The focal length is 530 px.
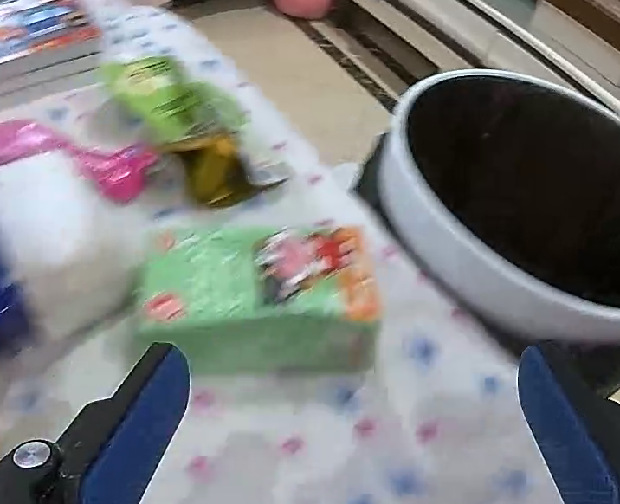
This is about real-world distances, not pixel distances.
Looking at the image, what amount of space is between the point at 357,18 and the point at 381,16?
172 millimetres

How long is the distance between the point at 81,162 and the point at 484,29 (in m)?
0.961

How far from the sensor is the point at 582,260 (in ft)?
1.176

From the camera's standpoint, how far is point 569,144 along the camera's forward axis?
1.110ft

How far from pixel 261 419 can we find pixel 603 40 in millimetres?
930

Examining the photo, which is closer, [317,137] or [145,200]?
[145,200]

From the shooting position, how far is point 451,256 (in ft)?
0.732

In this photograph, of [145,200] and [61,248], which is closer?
[61,248]

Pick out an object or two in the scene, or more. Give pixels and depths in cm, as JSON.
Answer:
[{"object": "green snack packet", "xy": [258, 302], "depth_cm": 18.9}, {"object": "white-rimmed black trash bin", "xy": [513, 281], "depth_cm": 20.5}]

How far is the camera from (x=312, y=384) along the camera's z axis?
200mm

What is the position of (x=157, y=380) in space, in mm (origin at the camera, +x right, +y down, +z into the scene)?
(-31, 26, 103)

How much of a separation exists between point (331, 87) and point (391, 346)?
43.07 inches

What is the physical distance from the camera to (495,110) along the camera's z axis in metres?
0.339

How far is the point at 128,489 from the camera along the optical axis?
0.084 m

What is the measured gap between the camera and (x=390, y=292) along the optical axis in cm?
22.8

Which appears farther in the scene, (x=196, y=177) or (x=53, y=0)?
(x=53, y=0)

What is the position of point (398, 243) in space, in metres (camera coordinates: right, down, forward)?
(0.042, -0.004, 0.251)

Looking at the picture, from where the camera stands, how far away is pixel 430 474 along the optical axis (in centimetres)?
18.0
